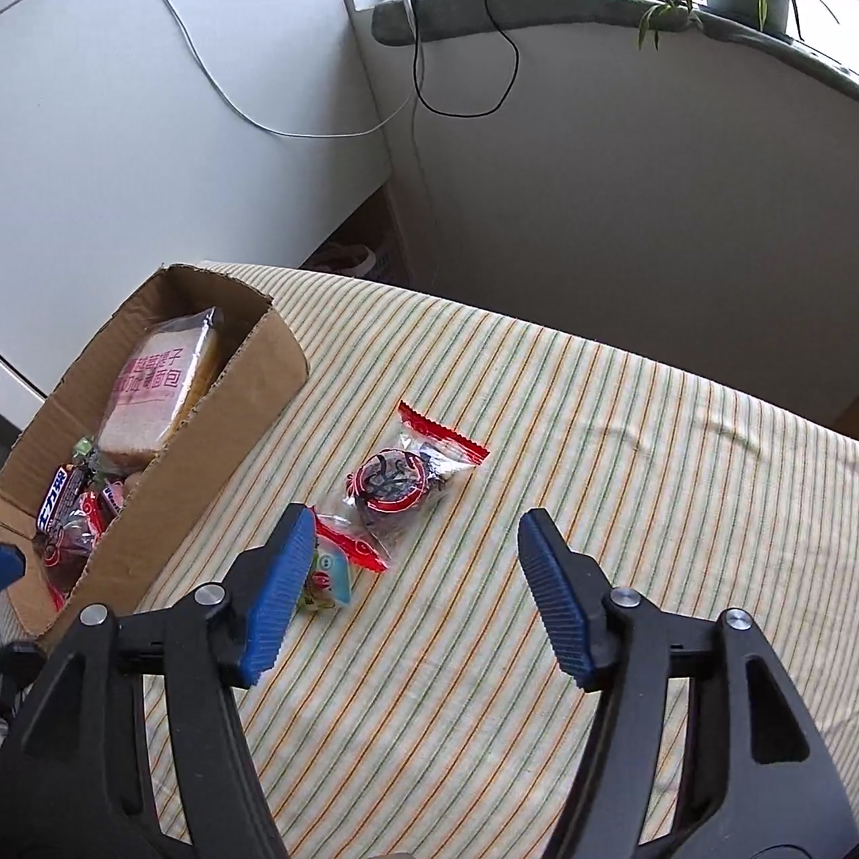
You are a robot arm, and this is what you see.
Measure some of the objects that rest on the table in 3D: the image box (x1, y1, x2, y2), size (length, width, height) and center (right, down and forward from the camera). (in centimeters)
1. red clear snack package: [318, 401, 489, 572], [7.9, 4.8, 2.9], [-1.4, 2.9, 19.7] cm

